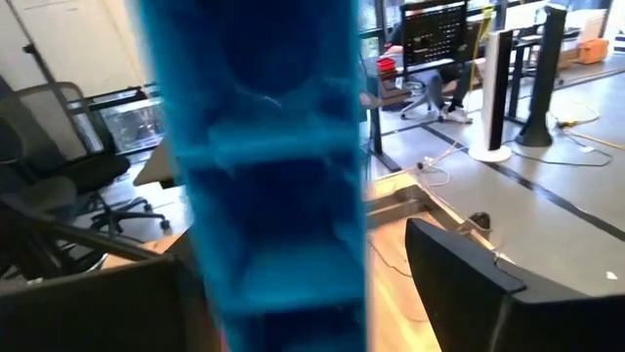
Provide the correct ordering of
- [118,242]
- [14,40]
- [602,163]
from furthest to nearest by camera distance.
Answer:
[14,40] > [602,163] > [118,242]

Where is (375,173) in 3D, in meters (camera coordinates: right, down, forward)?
(0.443, -0.023, 2.476)

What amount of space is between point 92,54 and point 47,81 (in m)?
0.421

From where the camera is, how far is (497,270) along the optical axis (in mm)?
68

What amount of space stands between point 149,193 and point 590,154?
3536 millimetres

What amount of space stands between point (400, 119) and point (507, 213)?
1.724 m

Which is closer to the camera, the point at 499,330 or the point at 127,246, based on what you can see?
the point at 499,330

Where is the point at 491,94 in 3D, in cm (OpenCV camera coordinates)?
(123.3, -58.5, 224.2)

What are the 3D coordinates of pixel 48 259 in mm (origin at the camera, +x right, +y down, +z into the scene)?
(-461, 141, 534)

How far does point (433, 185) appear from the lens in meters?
2.262

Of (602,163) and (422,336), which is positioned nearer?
(422,336)

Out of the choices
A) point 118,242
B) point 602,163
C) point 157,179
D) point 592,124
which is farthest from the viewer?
point 592,124

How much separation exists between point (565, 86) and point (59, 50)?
4903 millimetres

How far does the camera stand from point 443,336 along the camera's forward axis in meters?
0.084

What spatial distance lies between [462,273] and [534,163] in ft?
8.838

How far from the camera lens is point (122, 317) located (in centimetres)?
4.9

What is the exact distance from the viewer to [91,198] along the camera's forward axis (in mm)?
2177

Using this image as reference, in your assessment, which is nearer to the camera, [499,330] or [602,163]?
[499,330]

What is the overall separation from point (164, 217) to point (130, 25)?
1.601 m

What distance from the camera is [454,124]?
3.051m

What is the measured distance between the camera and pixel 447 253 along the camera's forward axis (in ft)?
0.260

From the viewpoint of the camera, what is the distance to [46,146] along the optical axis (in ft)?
6.898

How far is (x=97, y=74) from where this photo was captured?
104.57 inches
